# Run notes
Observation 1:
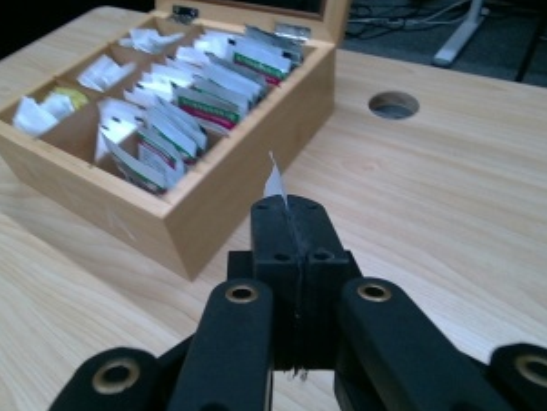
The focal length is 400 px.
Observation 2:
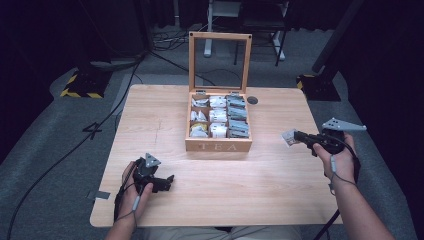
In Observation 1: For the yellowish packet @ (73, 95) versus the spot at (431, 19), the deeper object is the spot at (431, 19).
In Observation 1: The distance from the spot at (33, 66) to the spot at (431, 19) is 191.2 centimeters.
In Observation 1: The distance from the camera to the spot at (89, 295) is 28.8 centimeters.
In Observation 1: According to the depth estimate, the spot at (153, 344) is 26.0 centimeters from the camera.
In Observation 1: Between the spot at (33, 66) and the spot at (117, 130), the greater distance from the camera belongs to the spot at (33, 66).
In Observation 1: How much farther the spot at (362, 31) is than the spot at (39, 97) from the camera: 155.6 centimeters.
